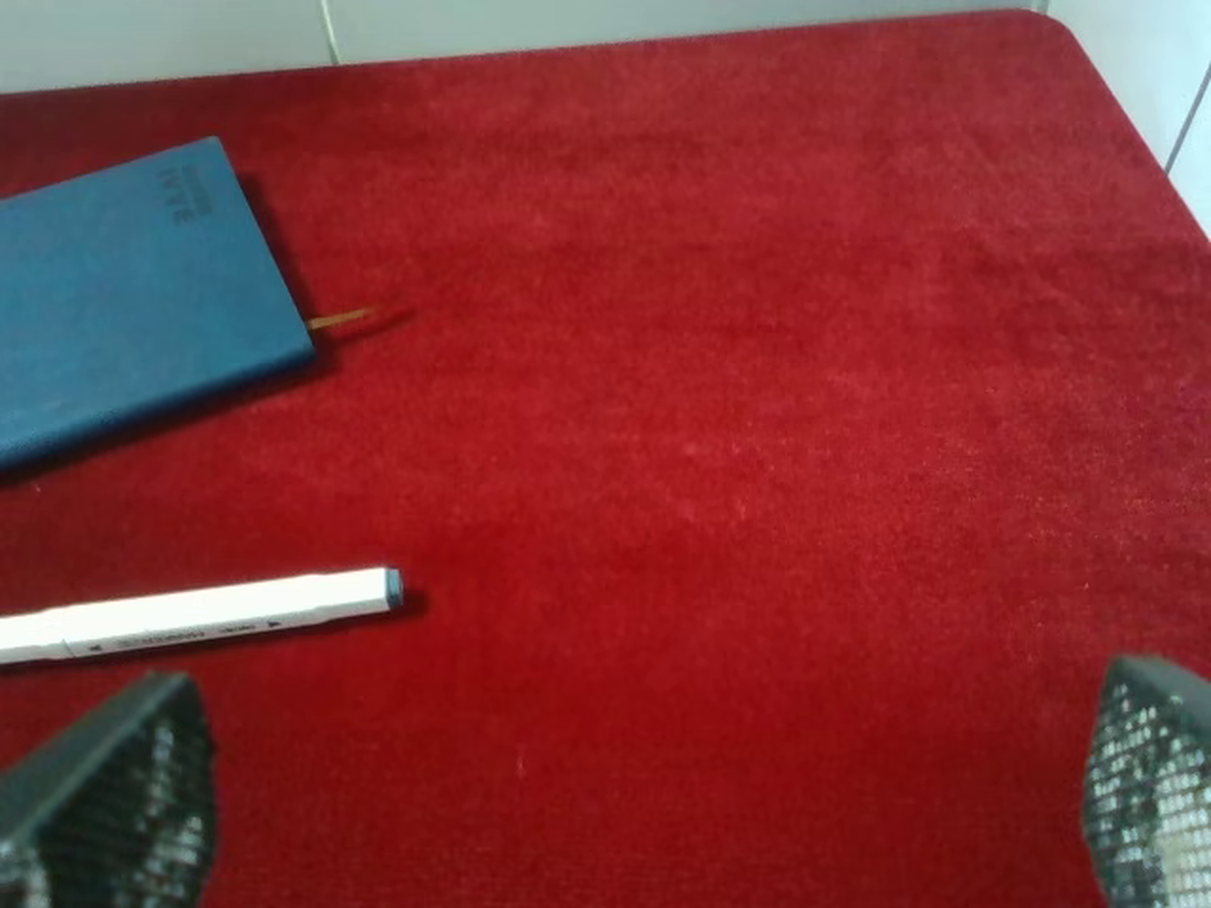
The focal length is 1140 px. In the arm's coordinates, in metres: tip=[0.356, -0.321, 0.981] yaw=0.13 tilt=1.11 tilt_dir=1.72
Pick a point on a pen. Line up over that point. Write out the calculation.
Pen: pixel (188, 613)
Where the gripper would land: below the image
Error right in the image: about -0.161 m
Error up in the image: about 0.172 m
Image right, in the arm's axes = (cos(yaw), sin(yaw)) = (cos(0.13), sin(0.13)) = (0.992, 0.130)
Image up, in the arm's axes = (-sin(yaw), cos(yaw)) = (-0.130, 0.992)
Move = error right * image right + error up * image up = -0.161 * (0.992, 0.130) + 0.172 * (-0.130, 0.992) = (-0.182, 0.150) m
New position = tip + move = (0.356, -0.321) + (-0.182, 0.150) = (0.174, -0.171) m
Distance to move = sqrt((-0.182)^2 + 0.150^2) = 0.236 m
Lined up to begin with (within 0.02 m)? 0.236 >= 0.02, so no
